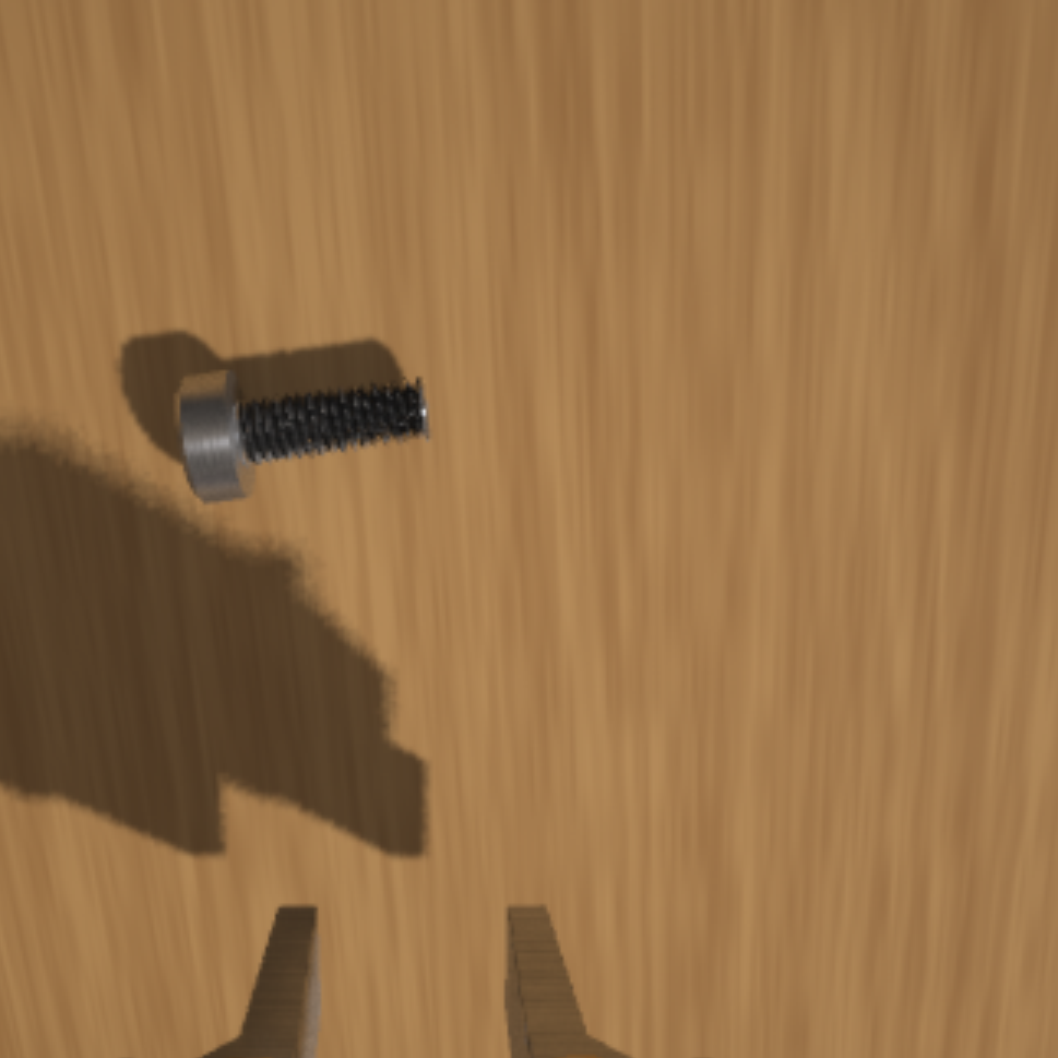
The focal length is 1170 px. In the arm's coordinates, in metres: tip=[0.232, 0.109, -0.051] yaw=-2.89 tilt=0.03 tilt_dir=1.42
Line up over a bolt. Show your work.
Bolt: at (280, 427)
Going straight down, the gripper lands at: (413, 859)
Gap right in the picture ≈ -0.018 m
Gap up in the picture ≈ 0.080 m
Picture right, in the arm's axes = (cos(yaw), sin(yaw)) = (cos(-2.89), sin(-2.89)) = (-0.969, -0.249)
Picture up, in the arm's axes = (-sin(yaw), cos(yaw)) = (0.249, -0.969)
Move = gap right · picture right + gap up · picture up = -0.018 · (-0.969, -0.249) + 0.080 · (0.249, -0.969) = (0.037, -0.073) m
New position = tip + move = (0.232, 0.109) + (0.037, -0.073) = (0.269, 0.036) m
Length of the move = √(0.037² + (-0.073)²) = 0.082 m
Lined up to begin with (within 0.02 m)? 0.082 ≥ 0.02, so no
